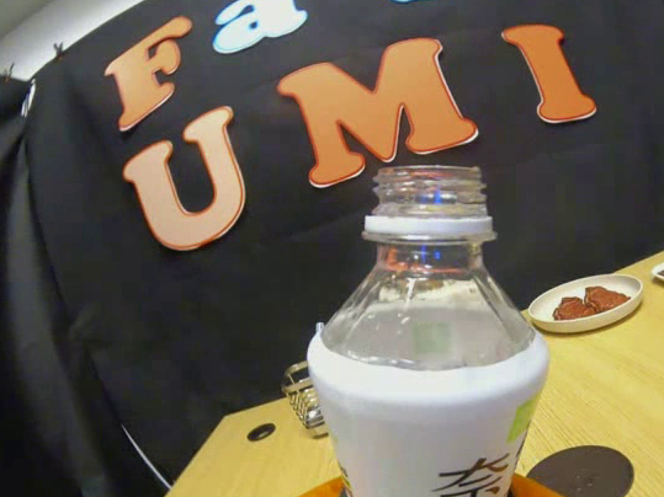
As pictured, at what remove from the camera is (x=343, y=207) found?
2.569 ft

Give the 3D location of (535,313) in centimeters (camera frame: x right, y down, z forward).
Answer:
(33.6, 11.9, 60.3)

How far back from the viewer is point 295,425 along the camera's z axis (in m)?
0.56

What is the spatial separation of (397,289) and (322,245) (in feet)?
2.30

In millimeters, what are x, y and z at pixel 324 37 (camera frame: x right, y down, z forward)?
(-49, -547, 797)

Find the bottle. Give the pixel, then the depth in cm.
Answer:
(429, 413), 7.2 cm

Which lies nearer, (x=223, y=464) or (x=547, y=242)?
(x=223, y=464)

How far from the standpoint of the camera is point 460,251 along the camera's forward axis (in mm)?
89

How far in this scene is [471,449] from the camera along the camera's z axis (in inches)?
2.88

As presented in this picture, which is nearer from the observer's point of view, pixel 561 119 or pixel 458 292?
pixel 458 292

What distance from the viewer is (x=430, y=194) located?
0.09 m

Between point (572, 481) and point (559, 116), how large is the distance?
31.88 inches

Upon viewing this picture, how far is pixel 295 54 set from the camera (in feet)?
2.64

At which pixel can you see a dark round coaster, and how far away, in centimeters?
(584, 475), 22.8 centimeters

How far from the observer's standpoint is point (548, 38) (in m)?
0.74

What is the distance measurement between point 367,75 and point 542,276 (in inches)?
23.72

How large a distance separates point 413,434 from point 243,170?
80.0 centimetres

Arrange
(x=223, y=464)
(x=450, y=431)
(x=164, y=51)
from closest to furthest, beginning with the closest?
1. (x=450, y=431)
2. (x=223, y=464)
3. (x=164, y=51)

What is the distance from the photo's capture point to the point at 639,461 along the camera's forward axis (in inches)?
8.27
